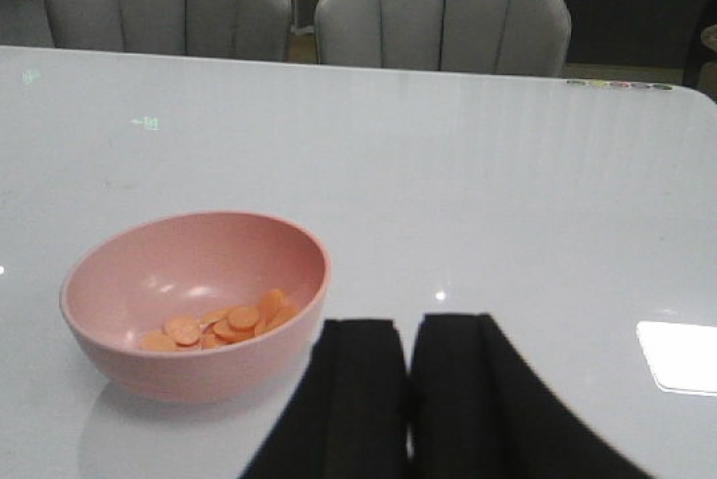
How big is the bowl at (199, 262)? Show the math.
True size ~ 12.3 cm
Edges: (60, 307), (320, 307)
Size in the image = 320 - 60 = 260 px
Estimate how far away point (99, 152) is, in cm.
62.4
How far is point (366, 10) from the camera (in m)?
1.282
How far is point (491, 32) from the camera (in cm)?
129.9
